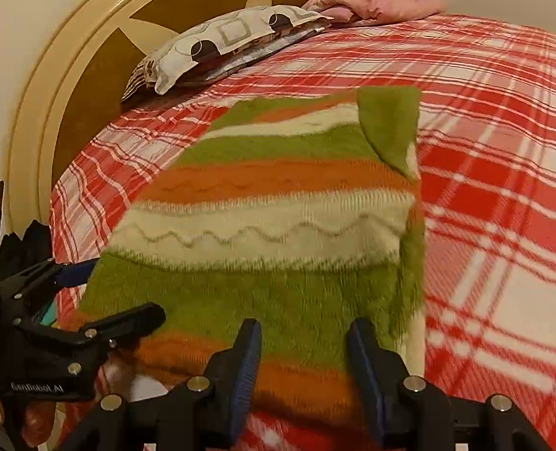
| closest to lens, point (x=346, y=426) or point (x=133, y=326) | point (x=346, y=426) |
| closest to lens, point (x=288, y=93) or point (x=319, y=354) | point (x=319, y=354) |
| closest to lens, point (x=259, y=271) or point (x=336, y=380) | point (x=336, y=380) |
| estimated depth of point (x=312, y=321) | 11.9 centimeters |
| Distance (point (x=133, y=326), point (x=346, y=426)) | 11.6 centimeters |
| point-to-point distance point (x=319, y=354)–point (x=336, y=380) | 1.3 centimeters |
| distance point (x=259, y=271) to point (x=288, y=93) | 36.5 centimeters |
